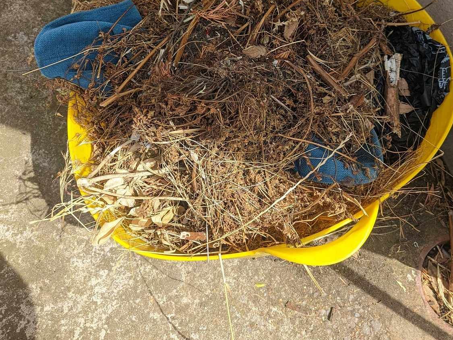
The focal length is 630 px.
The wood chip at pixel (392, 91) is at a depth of 31.4 inches.
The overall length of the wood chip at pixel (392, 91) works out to 4.0 inches.
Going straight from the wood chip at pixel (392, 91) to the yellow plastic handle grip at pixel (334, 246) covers 8.5 inches.
